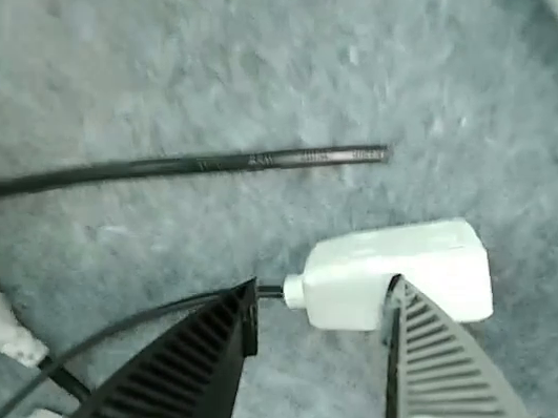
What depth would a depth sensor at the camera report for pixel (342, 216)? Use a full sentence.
The range from the camera to pixel (342, 216) is 5.9 inches.

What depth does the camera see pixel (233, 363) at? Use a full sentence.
The distance between the lens and pixel (233, 363) is 4.3 inches.

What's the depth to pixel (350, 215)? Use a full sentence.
The estimated depth of pixel (350, 215) from the camera is 5.9 inches.

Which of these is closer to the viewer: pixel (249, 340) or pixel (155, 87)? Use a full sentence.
Of the two, pixel (249, 340) and pixel (155, 87), the one nearest the camera is pixel (249, 340).

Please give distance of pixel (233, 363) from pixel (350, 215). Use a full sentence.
Going straight from pixel (233, 363) to pixel (350, 215) covers 2.4 inches.

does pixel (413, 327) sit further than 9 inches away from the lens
No

